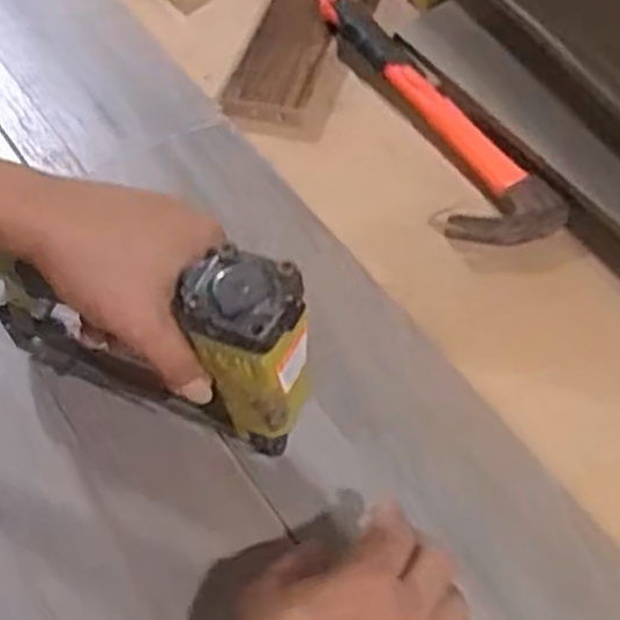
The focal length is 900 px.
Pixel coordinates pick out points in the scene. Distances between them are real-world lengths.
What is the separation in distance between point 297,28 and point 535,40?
0.590ft

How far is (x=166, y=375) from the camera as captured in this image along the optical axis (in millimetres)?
391

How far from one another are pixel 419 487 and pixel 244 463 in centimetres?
9.7

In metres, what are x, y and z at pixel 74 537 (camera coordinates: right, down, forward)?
(-0.126, 0.122, 0.459)

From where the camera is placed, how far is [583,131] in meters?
0.61

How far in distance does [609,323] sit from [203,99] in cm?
32.5

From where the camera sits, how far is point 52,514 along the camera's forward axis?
1.537ft

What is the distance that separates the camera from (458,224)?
60.3cm

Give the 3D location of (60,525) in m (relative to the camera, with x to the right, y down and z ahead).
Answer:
(-0.135, 0.117, 0.463)

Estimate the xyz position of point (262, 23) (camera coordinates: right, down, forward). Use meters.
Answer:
(-0.040, -0.218, 0.715)

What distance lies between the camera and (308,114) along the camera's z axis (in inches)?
26.33

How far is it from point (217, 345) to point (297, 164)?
0.30 m

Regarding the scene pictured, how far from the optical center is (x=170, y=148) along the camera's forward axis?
0.66 m

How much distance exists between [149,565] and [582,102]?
0.40 meters

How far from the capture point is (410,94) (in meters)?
0.66

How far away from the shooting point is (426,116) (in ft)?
2.13

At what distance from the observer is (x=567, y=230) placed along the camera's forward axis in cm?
60.0

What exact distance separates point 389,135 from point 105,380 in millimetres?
284
